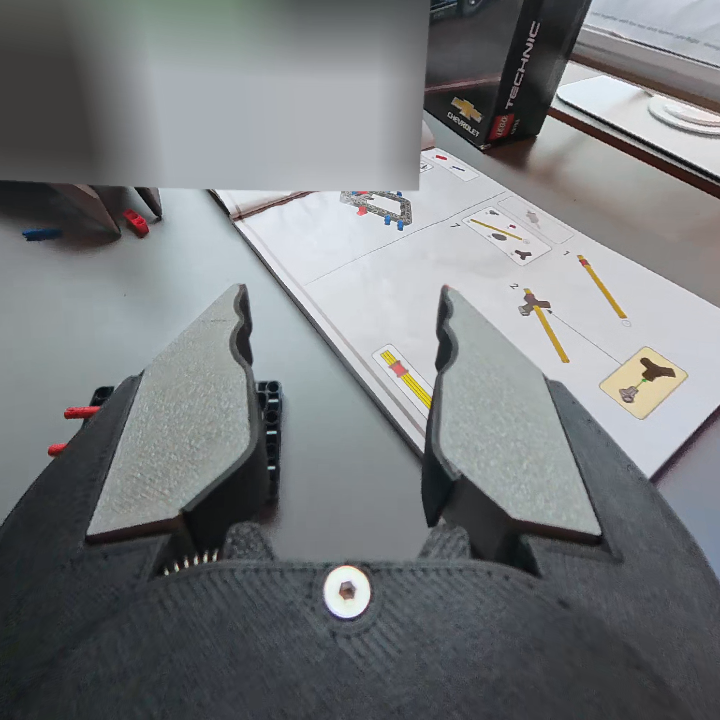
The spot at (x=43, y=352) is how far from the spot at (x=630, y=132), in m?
0.492 m
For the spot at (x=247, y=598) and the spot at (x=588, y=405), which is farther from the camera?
the spot at (x=588, y=405)
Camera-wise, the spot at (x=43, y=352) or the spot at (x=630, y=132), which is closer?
the spot at (x=43, y=352)
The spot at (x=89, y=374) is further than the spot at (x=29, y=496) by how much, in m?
0.134 m
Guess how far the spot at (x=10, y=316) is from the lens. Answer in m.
0.216 m
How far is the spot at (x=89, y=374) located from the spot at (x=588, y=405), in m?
0.251 m
